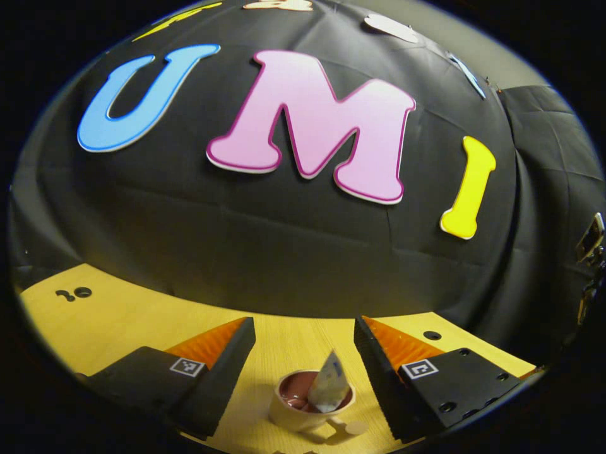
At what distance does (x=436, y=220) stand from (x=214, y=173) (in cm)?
45.6

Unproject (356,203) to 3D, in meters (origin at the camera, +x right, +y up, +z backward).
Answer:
(0.094, 0.048, -0.345)

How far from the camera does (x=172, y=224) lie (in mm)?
302

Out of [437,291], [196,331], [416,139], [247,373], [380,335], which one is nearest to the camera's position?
[380,335]

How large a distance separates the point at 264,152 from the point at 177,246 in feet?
0.78

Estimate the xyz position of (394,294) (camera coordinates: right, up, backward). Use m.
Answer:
(0.214, -0.179, -0.414)

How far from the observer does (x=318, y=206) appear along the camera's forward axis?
33.5cm

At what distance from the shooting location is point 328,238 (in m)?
0.35

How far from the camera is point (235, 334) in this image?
10.9 cm

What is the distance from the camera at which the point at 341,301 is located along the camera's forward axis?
397mm

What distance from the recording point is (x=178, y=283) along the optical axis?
338mm

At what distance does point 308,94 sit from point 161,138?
0.872ft

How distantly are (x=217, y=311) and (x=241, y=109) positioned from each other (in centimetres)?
43.2

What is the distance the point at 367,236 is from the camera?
0.36 meters

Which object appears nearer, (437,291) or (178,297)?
(178,297)

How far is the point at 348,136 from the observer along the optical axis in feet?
1.03

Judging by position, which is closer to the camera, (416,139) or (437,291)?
(416,139)

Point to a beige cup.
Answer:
[289,416]

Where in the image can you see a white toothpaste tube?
[328, 389]
